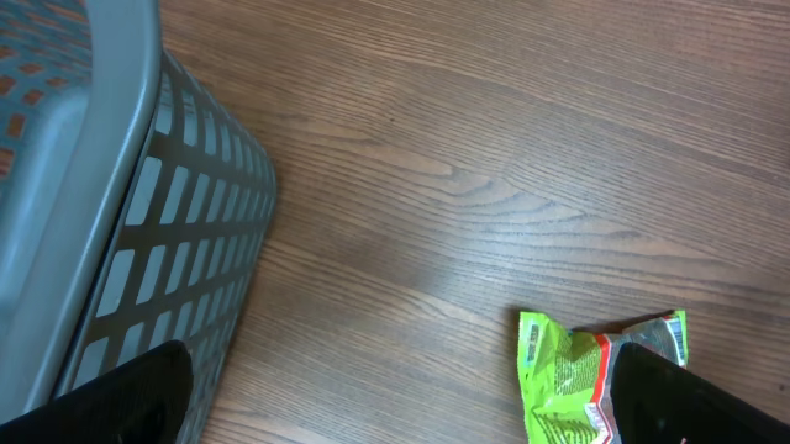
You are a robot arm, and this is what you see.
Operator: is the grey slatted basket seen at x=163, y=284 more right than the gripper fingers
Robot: no
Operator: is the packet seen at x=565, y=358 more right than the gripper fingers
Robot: yes
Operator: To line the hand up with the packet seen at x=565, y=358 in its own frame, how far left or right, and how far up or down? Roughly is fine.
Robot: right 15 centimeters / down 19 centimeters
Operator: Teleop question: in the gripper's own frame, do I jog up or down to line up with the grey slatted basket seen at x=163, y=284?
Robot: down
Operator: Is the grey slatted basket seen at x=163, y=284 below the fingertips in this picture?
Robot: no
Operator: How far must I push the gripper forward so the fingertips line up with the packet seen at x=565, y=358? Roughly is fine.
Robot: 19 centimeters
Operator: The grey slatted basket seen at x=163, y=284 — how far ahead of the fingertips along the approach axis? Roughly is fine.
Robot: 8 centimeters
